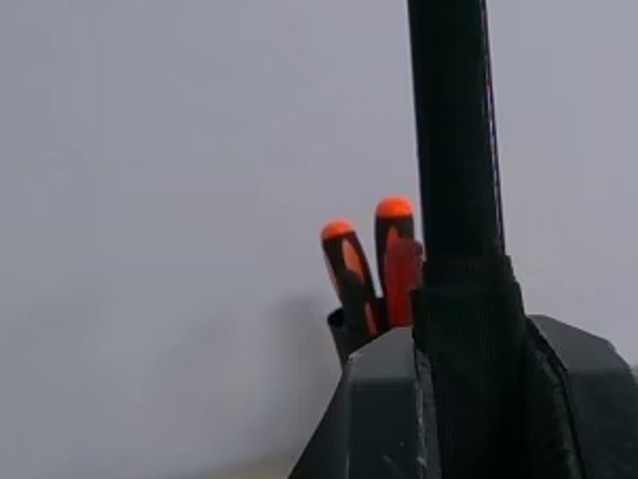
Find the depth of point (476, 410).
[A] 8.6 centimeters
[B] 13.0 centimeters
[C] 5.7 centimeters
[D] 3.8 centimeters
A
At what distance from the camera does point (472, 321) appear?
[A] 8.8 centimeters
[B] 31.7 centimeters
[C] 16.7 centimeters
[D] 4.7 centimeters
A
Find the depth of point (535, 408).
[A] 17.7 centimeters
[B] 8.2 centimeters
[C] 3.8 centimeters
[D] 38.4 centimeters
B
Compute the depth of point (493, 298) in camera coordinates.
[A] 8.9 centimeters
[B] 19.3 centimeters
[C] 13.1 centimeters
A
